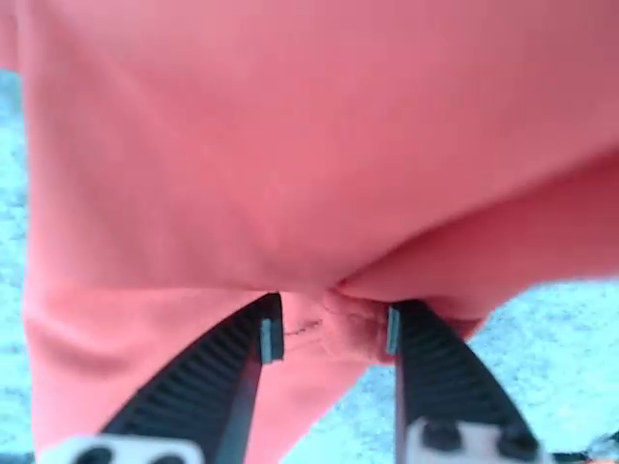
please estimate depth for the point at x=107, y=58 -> ~9.7 cm
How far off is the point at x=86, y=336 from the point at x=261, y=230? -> ~6.1 cm
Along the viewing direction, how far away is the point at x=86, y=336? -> ~13.0 cm
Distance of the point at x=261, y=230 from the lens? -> ~12.2 cm
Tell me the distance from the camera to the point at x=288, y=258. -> ~12.6 cm
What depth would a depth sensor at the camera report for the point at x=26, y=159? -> ~10.8 cm
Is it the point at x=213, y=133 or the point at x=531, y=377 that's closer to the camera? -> the point at x=213, y=133
